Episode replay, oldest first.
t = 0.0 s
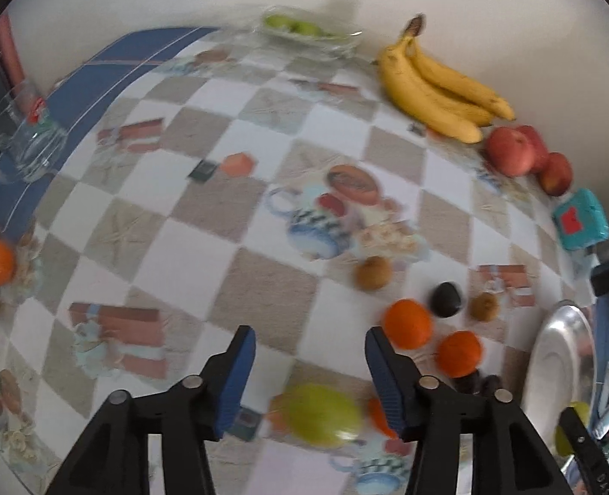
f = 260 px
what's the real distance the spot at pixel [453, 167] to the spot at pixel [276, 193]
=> Roughly 21 cm
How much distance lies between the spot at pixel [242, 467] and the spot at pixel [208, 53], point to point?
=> Roughly 48 cm
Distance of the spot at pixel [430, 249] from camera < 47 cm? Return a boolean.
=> True
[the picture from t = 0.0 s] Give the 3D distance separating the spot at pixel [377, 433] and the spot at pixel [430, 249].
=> Roughly 16 cm
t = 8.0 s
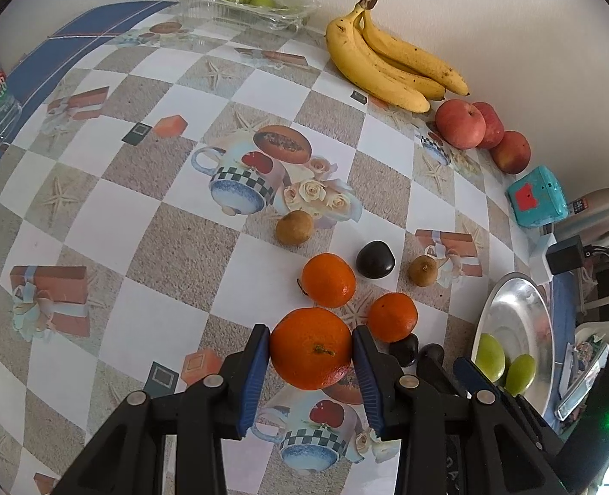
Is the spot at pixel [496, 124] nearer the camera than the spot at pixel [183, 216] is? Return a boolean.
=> False
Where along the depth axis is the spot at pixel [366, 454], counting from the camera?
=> Roughly 15 cm
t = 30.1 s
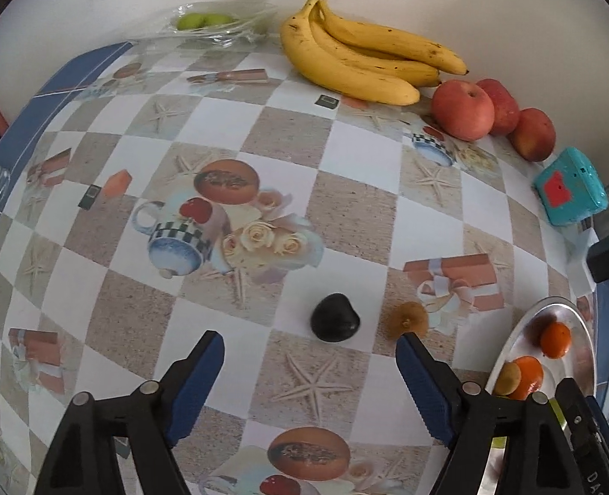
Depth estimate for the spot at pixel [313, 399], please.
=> Roughly 14 cm
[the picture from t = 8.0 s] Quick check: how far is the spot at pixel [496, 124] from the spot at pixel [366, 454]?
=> Roughly 45 cm
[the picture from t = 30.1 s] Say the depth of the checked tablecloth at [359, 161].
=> Roughly 21 cm
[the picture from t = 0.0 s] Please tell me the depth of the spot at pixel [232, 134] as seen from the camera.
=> Roughly 23 cm
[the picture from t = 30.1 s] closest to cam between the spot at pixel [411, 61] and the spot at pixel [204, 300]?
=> The spot at pixel [204, 300]
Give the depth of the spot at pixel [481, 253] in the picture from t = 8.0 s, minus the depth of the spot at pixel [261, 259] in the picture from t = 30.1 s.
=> 9 cm
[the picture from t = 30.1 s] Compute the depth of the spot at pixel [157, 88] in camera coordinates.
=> Roughly 23 cm
